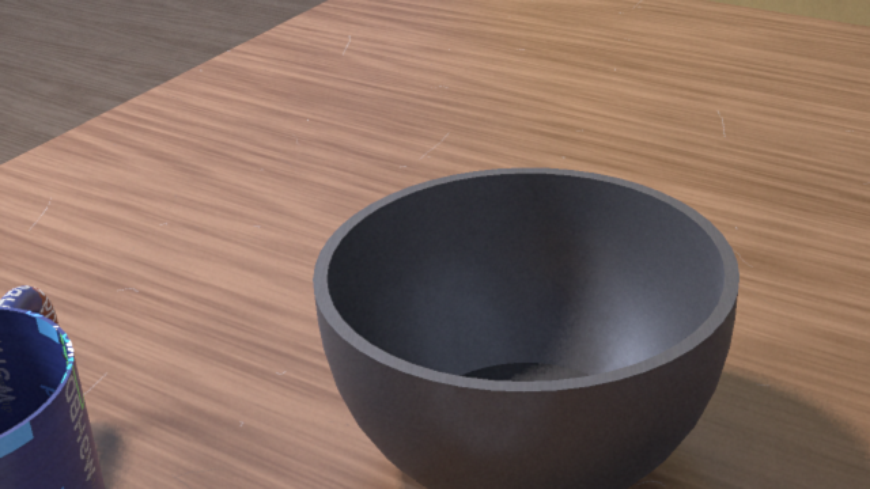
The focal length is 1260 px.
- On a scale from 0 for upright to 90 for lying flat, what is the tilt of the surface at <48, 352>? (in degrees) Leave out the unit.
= 0
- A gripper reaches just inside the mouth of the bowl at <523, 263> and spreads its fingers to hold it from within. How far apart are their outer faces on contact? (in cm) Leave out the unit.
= 12.3
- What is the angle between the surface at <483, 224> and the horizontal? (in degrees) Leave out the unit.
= 83
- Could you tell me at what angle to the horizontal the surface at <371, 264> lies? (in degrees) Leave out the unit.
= 84
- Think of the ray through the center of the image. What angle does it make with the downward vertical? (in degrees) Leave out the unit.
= 60
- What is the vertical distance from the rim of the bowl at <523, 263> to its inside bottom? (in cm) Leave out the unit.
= 6.6
